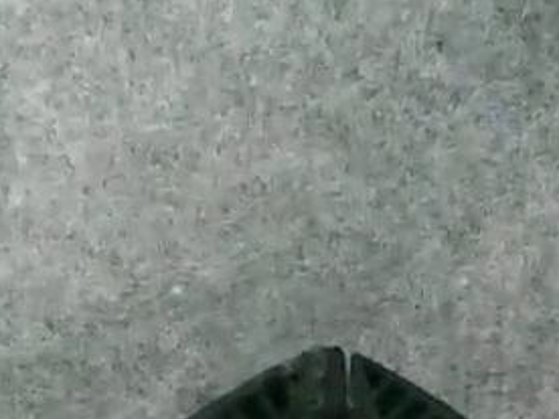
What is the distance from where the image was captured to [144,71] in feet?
0.70

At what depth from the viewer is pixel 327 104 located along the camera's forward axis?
21.3cm

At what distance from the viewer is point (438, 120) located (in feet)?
0.69

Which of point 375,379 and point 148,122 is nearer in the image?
point 375,379

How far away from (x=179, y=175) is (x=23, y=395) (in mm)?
74

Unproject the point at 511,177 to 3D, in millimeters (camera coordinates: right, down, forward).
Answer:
(55, -8, 214)

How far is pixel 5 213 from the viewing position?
229 millimetres

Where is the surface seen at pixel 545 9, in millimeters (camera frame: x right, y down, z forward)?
(60, -45, 201)

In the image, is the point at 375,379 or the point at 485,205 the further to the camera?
the point at 485,205

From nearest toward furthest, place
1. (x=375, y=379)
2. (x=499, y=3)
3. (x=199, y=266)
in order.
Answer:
(x=375, y=379), (x=499, y=3), (x=199, y=266)

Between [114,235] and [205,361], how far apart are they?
1.54 inches

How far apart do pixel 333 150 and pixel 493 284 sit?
0.05 m

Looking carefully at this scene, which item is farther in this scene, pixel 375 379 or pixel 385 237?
pixel 385 237

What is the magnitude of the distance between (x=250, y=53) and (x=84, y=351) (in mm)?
88

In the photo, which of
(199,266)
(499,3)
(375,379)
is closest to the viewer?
(375,379)

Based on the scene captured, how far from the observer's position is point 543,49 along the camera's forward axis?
8.02 inches

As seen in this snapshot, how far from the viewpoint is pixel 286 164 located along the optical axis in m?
0.22

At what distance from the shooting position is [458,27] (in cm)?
20.4

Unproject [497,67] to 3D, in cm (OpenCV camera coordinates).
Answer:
(5.0, -3.3, 20.6)

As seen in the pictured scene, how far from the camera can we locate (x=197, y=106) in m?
0.22

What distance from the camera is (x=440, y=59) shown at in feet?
0.68

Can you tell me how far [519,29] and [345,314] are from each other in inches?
3.22
